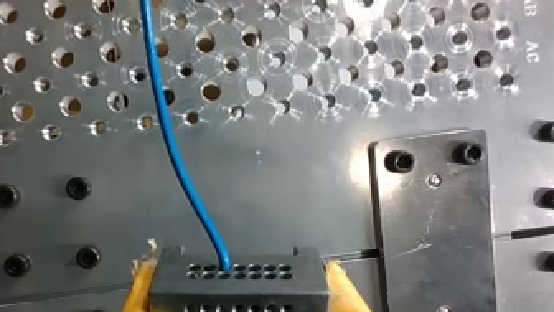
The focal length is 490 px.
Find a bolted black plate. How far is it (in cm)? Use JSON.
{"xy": [431, 200], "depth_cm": 22.0}
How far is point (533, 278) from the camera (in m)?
0.231
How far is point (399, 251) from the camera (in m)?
0.222
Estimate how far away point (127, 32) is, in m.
0.210
